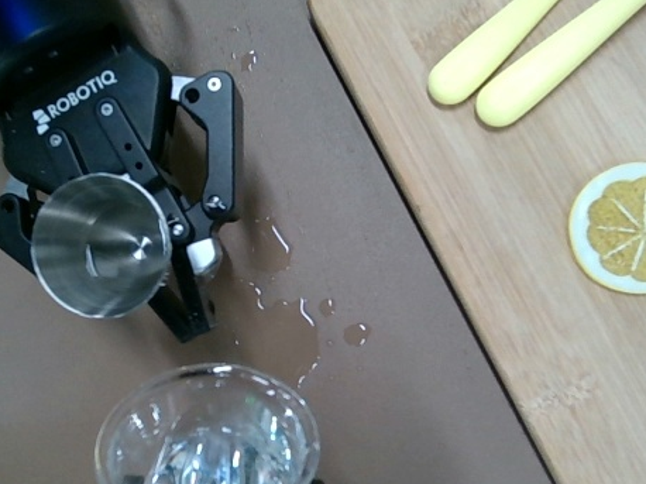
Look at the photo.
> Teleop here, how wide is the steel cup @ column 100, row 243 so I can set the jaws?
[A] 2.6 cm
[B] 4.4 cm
B
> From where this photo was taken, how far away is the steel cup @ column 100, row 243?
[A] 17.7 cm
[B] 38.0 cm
A
